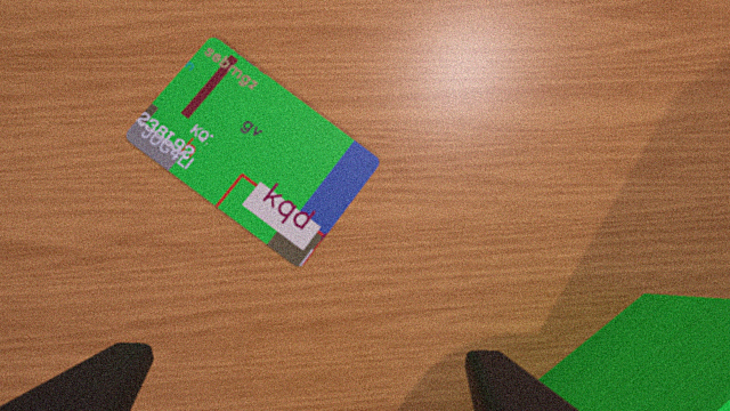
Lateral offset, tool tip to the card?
1.3 inches to the left, roughly.
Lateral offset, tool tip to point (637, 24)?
5.2 inches to the right, roughly.
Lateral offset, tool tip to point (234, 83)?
1.6 inches to the left, roughly.
